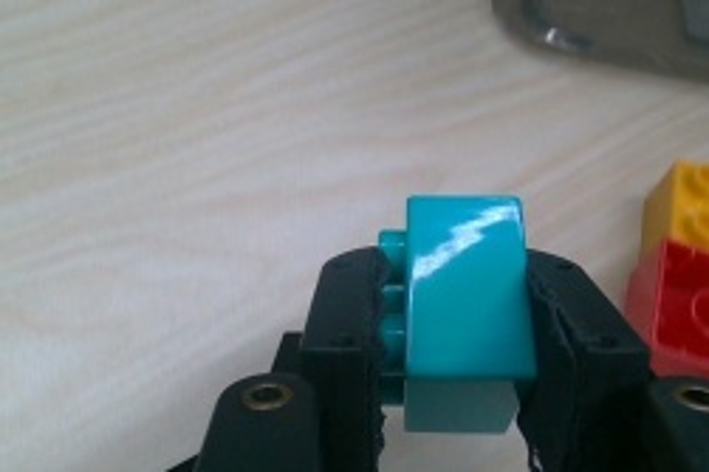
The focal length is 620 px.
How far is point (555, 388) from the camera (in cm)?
8.2
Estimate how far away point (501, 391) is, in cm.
9.2
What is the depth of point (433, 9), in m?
0.218
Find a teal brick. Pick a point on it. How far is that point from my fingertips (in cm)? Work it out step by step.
Where the fingertips would meet: pixel (447, 312), depth ≈ 11.4 cm
Teal brick: pixel (464, 306), depth ≈ 9.5 cm
Ahead = object depth - fingertip depth = 9.5 - 11.4 = -1.9 cm
Right of the fingertips ≈ 0.1 cm
Down from the fingertips ≈ -0.2 cm
Distance = sqrt(ahead^2 + right^2 + down^2) = sqrt((-1.9)^2 + 0.1^2 + (-0.2)^2) = 1.9 cm
